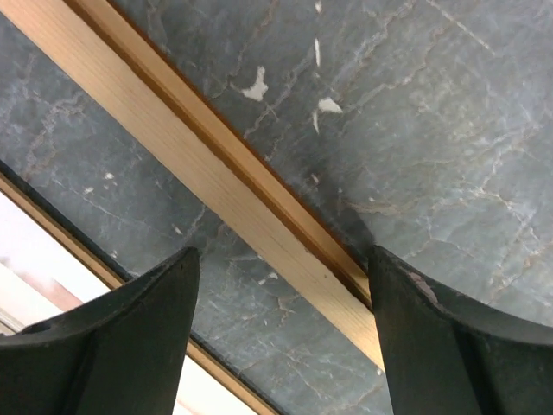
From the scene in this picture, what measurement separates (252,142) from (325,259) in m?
0.051

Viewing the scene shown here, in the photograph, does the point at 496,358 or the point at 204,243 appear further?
the point at 204,243

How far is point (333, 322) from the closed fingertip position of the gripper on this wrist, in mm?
35

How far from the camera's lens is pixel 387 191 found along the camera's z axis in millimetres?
138

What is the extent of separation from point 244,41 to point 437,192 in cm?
8.7

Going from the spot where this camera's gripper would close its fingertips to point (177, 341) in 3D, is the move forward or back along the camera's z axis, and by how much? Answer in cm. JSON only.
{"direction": "back", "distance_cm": 3.2}

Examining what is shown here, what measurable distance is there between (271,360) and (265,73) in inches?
5.06

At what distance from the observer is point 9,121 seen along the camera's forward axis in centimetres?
13.3

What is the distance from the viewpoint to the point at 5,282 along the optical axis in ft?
0.528

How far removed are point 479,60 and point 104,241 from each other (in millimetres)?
152

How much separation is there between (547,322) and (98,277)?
7.71 inches

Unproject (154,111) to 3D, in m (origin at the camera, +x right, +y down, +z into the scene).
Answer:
(-0.039, -0.030, 0.119)

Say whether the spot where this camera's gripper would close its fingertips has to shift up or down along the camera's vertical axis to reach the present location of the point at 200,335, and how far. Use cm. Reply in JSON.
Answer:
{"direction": "down", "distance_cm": 4.0}

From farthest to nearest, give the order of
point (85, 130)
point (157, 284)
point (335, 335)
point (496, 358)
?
point (335, 335), point (85, 130), point (157, 284), point (496, 358)

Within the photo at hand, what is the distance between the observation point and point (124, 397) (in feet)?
0.262

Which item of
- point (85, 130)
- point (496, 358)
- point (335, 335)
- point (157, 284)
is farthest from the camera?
point (335, 335)

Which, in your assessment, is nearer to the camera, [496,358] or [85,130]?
[496,358]

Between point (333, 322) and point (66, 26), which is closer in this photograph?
point (66, 26)

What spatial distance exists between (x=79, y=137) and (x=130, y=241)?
4.4 centimetres

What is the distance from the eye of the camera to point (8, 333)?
0.568 ft

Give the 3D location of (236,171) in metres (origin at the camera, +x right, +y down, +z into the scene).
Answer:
(-0.014, -0.012, 0.128)

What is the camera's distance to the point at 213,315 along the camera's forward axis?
16.6 cm

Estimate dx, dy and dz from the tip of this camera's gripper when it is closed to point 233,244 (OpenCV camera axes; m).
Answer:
(-0.019, -0.004, 0.001)

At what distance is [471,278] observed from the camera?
0.153 metres

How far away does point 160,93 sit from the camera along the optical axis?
0.119m

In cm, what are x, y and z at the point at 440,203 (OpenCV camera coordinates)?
(6.2, -0.1, 14.0)

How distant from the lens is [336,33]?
0.117 metres
